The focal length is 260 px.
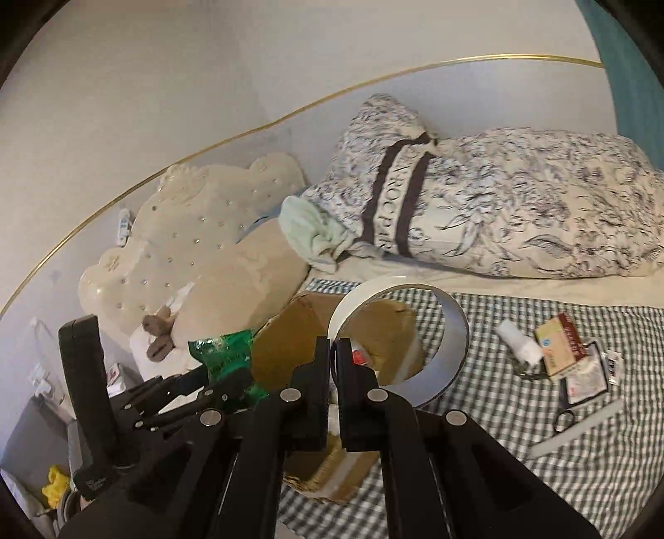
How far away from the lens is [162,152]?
1087mm

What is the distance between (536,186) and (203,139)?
164.1cm

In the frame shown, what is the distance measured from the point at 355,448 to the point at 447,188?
582 mm

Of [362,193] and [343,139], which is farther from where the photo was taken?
[343,139]

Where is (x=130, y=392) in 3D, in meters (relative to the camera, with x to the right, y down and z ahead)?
(-0.186, 0.105, 0.164)

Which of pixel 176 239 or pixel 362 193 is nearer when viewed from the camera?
pixel 362 193

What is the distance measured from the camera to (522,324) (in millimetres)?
386

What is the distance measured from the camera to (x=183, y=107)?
3.675 feet

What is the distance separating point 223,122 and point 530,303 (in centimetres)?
180.2

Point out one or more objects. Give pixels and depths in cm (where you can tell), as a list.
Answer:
- checked cloth [579,477]
- white tape roll [452,344]: 15.8 cm
- white strip [577,431]
- box [290,331]: 46.0 cm

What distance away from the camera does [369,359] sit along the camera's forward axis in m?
0.439

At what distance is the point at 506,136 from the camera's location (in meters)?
0.546

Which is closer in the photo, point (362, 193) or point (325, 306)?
point (325, 306)

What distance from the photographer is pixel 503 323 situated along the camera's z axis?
1.196ft

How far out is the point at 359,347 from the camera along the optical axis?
43.4cm

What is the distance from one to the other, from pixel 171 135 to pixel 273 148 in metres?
0.739

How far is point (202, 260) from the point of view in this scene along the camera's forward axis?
48.45 inches

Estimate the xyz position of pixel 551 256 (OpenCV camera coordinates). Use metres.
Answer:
(0.465, -0.046, 0.393)
